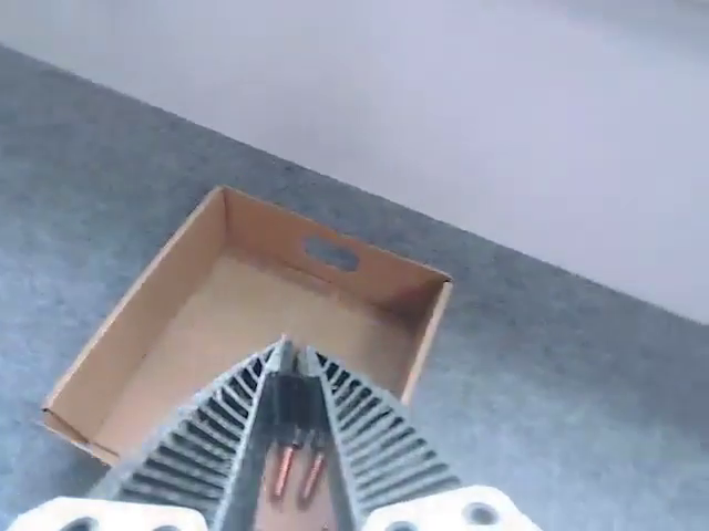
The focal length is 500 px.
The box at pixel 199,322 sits 39 centimetres from the camera.
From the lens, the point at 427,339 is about 33 centimetres away.
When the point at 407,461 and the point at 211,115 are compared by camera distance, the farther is the point at 211,115.
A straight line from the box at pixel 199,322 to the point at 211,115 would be 21 centimetres long.
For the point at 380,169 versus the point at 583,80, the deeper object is the point at 380,169.
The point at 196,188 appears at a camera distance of 47 centimetres.
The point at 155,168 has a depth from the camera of 48 centimetres.
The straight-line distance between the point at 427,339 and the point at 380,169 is 18 centimetres.
